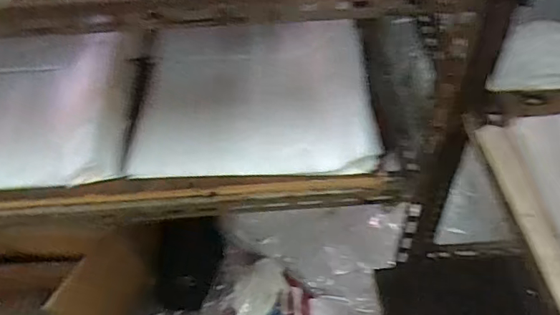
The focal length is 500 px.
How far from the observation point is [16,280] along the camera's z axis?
1313mm

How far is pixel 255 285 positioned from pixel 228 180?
0.598m

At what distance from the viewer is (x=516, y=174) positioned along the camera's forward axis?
0.513m

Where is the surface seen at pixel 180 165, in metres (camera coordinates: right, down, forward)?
(-0.149, 0.012, 0.747)

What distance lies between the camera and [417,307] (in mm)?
822

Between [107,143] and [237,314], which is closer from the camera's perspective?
[107,143]

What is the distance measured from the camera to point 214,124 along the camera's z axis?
80.7 cm

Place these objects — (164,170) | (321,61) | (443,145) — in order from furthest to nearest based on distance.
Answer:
(321,61)
(164,170)
(443,145)

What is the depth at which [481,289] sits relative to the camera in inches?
32.64

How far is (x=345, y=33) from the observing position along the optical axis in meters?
0.872

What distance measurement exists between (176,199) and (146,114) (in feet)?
0.532

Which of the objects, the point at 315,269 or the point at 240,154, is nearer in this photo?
the point at 240,154

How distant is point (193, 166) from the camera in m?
0.751

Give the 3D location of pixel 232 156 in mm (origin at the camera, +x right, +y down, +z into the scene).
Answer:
(-73, -2, 763)

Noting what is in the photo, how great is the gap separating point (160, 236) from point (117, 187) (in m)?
0.640

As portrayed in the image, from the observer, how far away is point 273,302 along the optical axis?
1.237 metres

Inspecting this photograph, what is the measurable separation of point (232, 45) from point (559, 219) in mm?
616

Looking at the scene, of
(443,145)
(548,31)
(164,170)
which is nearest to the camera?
(443,145)

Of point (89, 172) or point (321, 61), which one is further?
point (321, 61)

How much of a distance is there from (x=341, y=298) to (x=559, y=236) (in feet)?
2.559

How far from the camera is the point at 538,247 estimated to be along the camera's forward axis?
0.467m

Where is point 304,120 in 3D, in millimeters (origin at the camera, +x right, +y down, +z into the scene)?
(39, -58, 783)

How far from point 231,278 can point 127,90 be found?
613 mm
